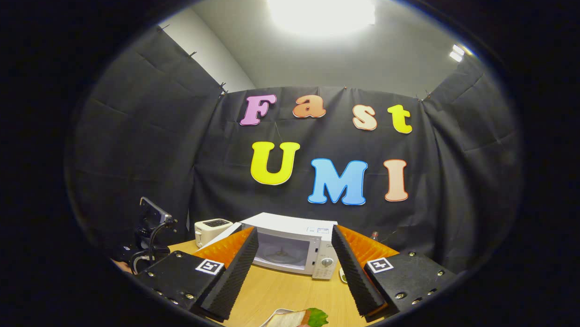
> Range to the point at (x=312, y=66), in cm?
Approx. 188.6 cm.
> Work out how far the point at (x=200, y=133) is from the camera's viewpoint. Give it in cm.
Approx. 106.6 cm.
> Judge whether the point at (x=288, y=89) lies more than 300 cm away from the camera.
No.
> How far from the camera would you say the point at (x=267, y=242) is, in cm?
Approx. 52.2 cm.
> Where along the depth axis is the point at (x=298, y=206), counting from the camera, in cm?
Approx. 86.4 cm.
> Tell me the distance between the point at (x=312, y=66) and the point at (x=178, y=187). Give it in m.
Approx. 2.467 m.
